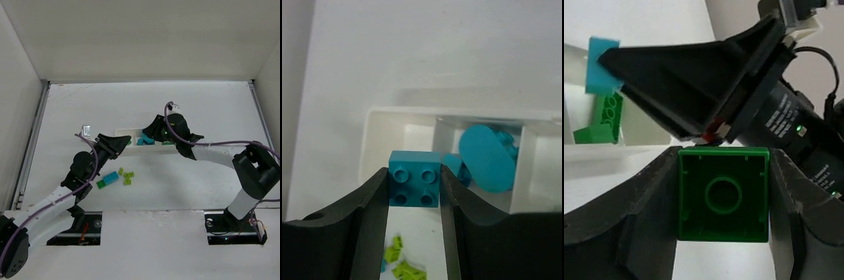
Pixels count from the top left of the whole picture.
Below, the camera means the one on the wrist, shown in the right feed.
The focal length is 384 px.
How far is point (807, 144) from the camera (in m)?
0.28
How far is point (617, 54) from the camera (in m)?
0.24
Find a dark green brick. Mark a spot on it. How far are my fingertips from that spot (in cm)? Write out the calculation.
Where the fingertips would meet: at (730, 156), depth ≈ 14.9 cm
Dark green brick: at (723, 207), depth ≈ 12.8 cm
Ahead = object depth − fingertip depth = 12.8 − 14.9 = -2.1 cm
Right of the fingertips ≈ -0.2 cm
Down from the fingertips ≈ 1.5 cm
Straight-line distance = √(ahead² + right² + down²) = √((-2.1)² + (-0.2)² + 1.5²) = 2.6 cm
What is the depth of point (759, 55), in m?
0.26
